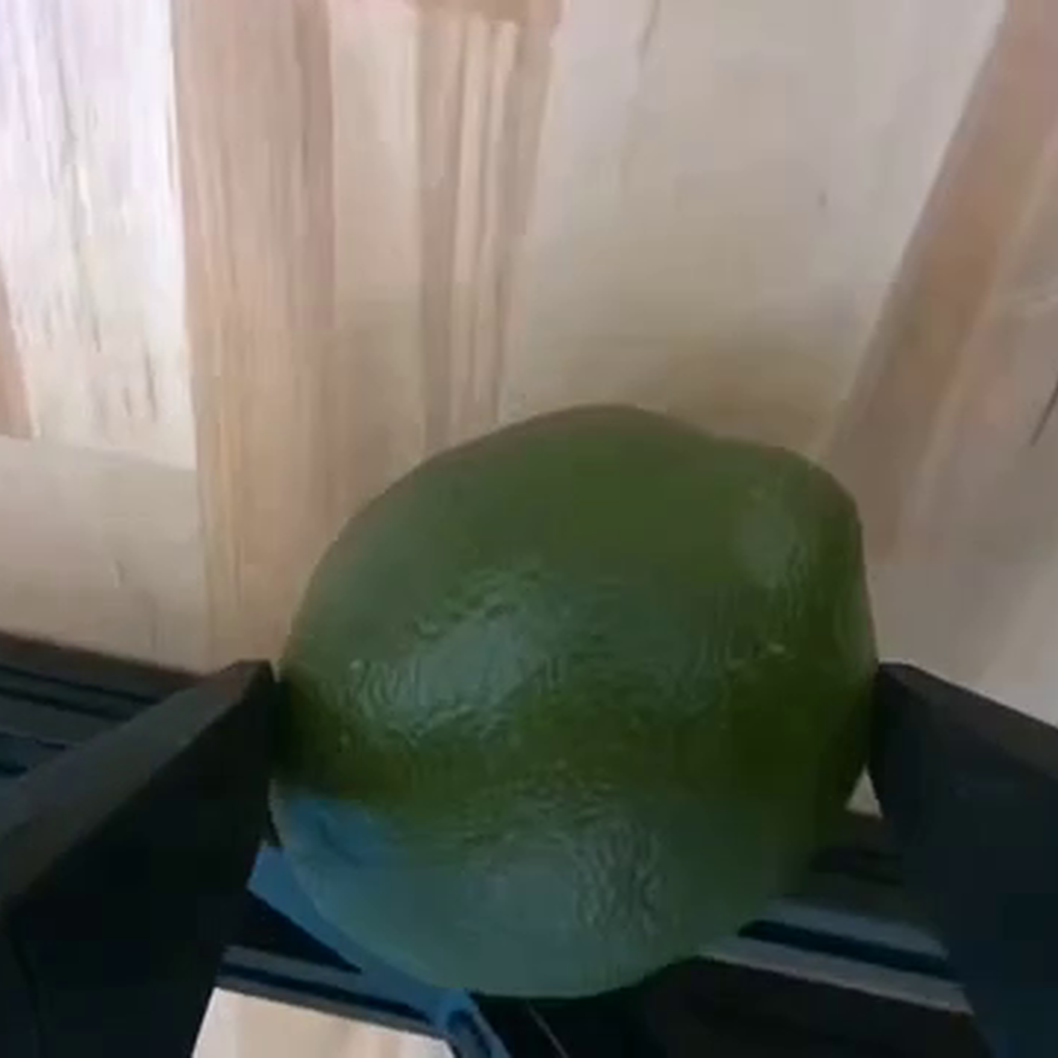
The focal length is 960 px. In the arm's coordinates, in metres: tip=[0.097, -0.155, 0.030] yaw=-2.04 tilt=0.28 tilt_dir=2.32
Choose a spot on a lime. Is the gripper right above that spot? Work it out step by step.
Lime: pixel (574, 697)
Where the gripper would land: (575, 704)
Error right in the image ≈ 0.000 m
Error up in the image ≈ 0.017 m
Image right, in the arm's axes = (cos(yaw), sin(yaw)) = (cos(-2.04), sin(-2.04)) = (-0.452, -0.892)
Image up, in the arm's axes = (-sin(yaw), cos(yaw)) = (0.892, -0.452)
Move = error right * image right + error up * image up = 0.000 * (-0.452, -0.892) + 0.017 * (0.892, -0.452) = (0.015, -0.008) m
Goal = tip + move = (0.097, -0.155) + (0.015, -0.008) = (0.112, -0.163) m
Length of the move = sqrt(0.015^2 + (-0.008)^2) = 0.017 m
Lined up (within 0.02 m)? 0.017 < 0.02, so yes
